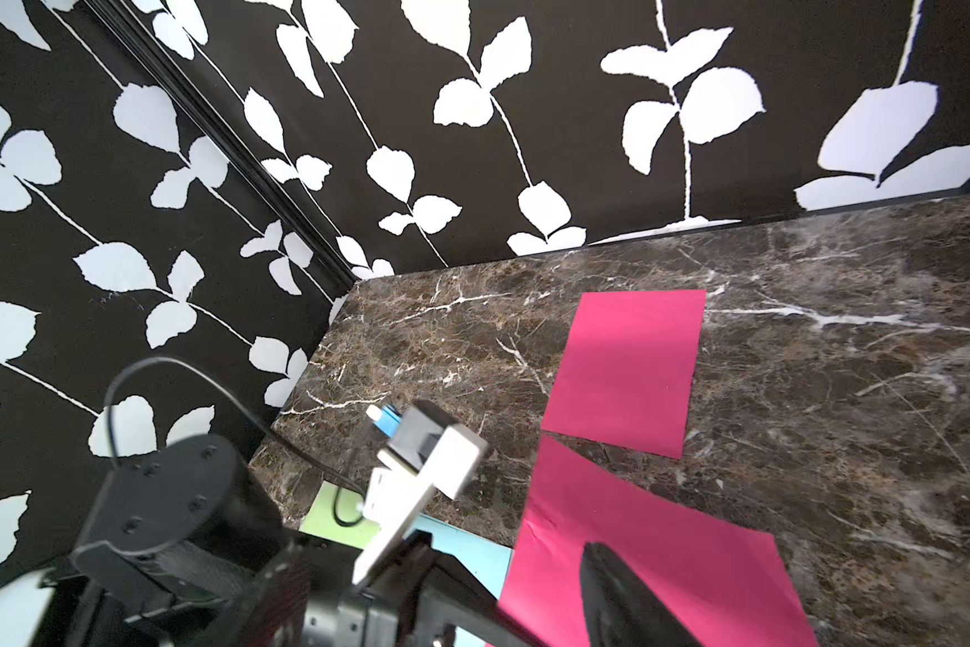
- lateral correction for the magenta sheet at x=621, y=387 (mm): 213 right
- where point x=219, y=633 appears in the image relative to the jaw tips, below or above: below
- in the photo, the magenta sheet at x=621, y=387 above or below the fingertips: above
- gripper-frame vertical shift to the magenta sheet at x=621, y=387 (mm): 153 down
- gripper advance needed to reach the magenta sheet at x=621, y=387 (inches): 12.4
